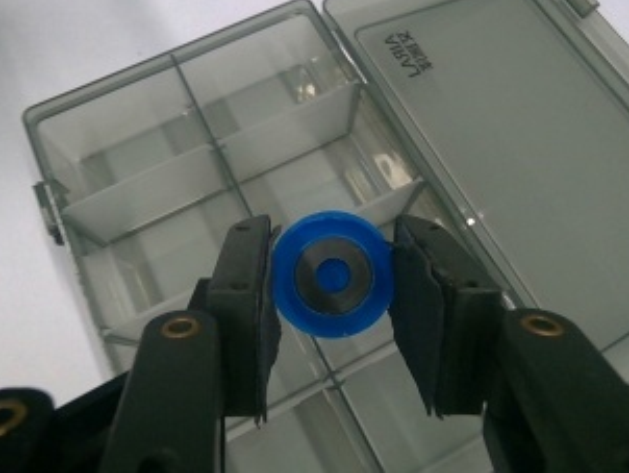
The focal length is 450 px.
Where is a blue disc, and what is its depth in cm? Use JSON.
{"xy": [332, 255], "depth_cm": 9.6}
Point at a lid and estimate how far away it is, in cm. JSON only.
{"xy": [596, 211], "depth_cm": 20.4}
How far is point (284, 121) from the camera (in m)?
0.180
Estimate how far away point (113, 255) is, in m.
0.202
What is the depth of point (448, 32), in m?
0.236
